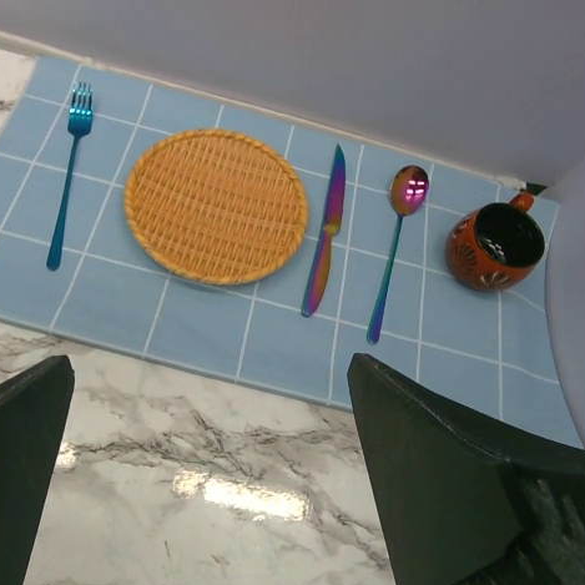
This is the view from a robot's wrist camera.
Prompt: I need the width of the orange woven disc near (215, 202). No need to be exact. Reply in plain English.
Response: Measured across, the orange woven disc near (215, 202) comes to 18 cm.

Prompt: Work out how far the orange woven disc near (215, 202) is from the camera's viewpoint. No need to be exact. Reply in plain English.
Response: From the viewpoint of this photo, the orange woven disc near (215, 202) is 49 cm away.

Prompt: how far away is the teal spoon near (412, 181) from the camera in this shot
No need to be exact. Reply in plain English.
Response: The camera sees the teal spoon near (412, 181) at a depth of 51 cm.

